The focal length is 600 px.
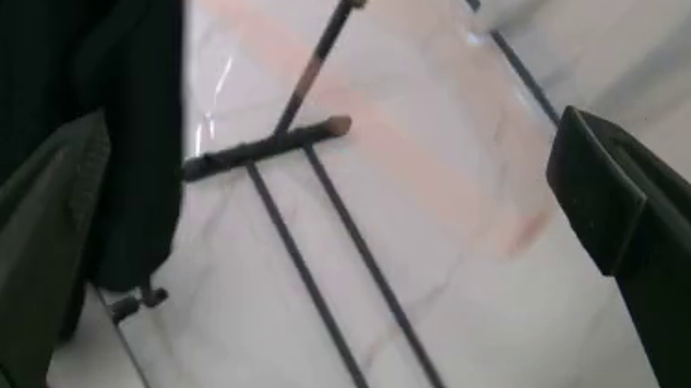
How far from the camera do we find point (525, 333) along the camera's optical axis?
4.469ft

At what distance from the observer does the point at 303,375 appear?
1132 millimetres

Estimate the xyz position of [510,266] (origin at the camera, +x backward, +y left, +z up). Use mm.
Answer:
(-1424, -372, -163)

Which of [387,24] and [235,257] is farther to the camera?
[387,24]

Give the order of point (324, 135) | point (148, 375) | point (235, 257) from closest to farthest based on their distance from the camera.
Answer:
point (148, 375) < point (235, 257) < point (324, 135)

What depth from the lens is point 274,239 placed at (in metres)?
1.228

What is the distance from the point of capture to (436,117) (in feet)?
5.082

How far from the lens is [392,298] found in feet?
4.169

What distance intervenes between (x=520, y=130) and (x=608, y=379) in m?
0.632

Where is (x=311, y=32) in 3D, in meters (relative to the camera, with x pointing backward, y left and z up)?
(-1.517, 0.089, 0.417)

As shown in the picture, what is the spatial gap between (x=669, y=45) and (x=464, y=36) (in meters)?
0.529

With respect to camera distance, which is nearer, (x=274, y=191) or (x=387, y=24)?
(x=274, y=191)

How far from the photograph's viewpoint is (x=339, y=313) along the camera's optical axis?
47.91 inches

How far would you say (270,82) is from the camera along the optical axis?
1.398m

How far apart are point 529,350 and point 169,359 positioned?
0.757 metres

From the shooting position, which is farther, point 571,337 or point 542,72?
point 542,72

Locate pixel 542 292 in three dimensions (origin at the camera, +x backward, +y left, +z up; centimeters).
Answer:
(-142.7, -44.1, -22.0)

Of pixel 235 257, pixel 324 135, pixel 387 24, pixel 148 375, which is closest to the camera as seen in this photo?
pixel 148 375

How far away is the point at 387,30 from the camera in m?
1.627

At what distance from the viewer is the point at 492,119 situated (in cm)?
161.8

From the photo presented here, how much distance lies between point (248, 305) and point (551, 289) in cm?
71.4

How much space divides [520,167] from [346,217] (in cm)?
53.2

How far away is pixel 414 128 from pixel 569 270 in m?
0.493
